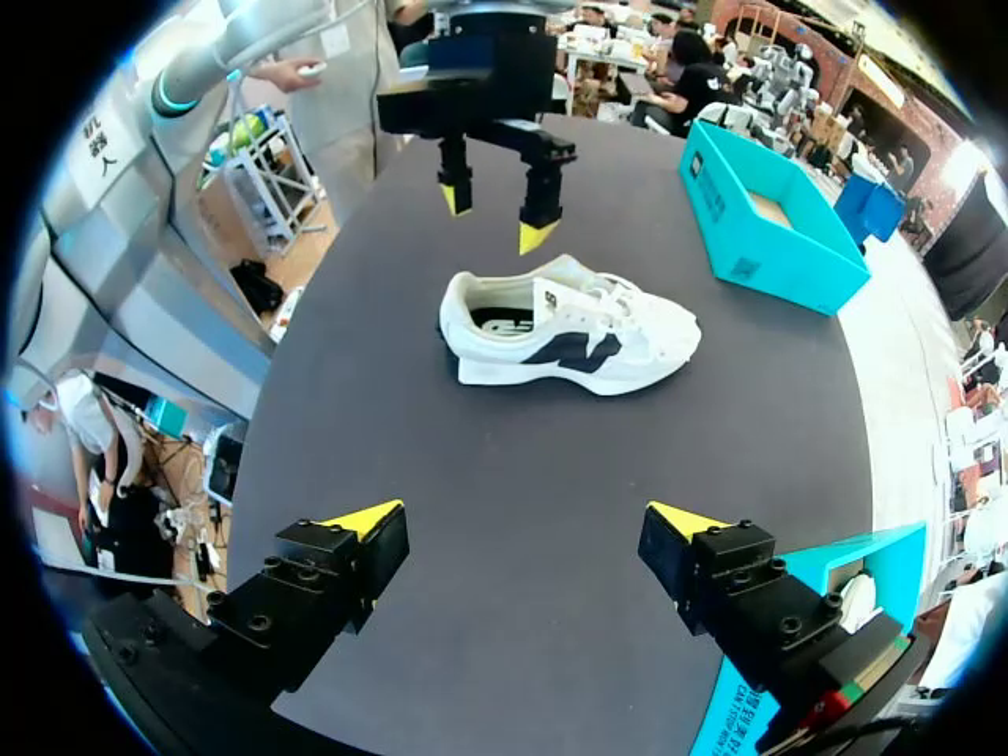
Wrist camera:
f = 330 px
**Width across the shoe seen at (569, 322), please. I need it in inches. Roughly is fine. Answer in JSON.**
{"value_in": 5}

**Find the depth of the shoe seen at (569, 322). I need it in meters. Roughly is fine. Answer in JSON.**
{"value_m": 0.29}

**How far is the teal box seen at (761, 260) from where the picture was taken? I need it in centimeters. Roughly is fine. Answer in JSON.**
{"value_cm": 38}

